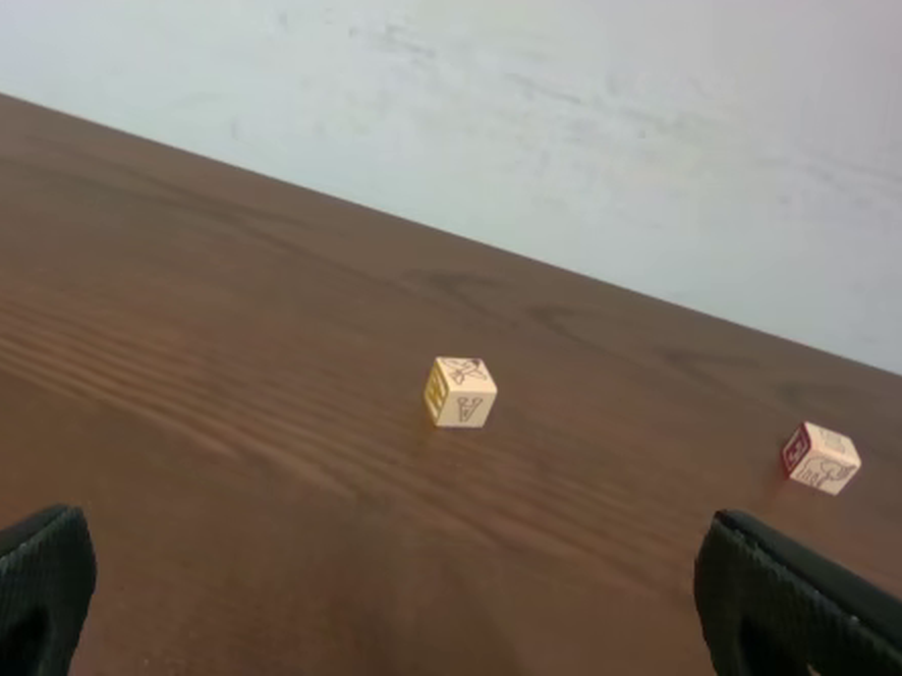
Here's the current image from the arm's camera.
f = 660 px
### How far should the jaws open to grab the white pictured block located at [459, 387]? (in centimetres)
4.0 cm.

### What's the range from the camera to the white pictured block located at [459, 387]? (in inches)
14.8 in.

